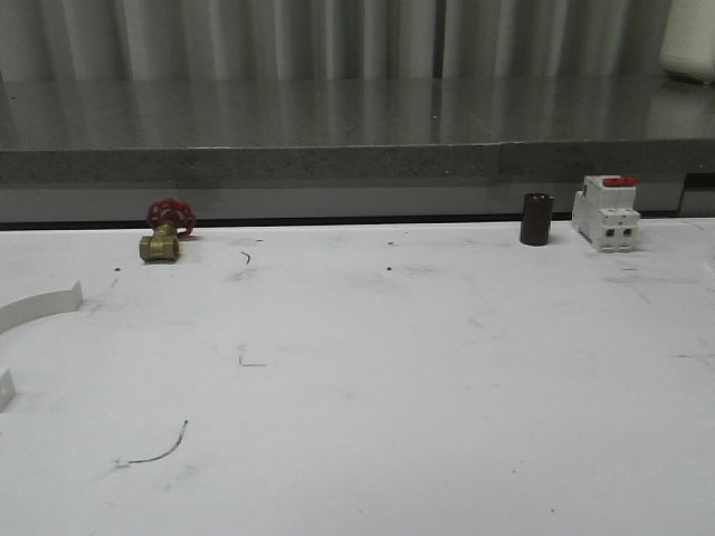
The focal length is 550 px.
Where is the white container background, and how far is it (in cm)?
(688, 36), 101.4 cm
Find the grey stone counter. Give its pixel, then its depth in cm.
(110, 150), 62.4 cm
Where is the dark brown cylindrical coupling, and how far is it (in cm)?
(537, 209), 57.5 cm
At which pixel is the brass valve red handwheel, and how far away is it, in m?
(171, 220), 0.600 m
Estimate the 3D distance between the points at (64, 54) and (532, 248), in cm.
119.7
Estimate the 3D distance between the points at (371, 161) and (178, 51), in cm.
82.7
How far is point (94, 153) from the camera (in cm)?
62.4
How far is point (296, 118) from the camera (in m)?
1.252
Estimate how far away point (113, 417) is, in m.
0.353
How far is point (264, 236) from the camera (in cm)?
63.3
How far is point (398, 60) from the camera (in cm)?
125.4
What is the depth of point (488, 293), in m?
0.500
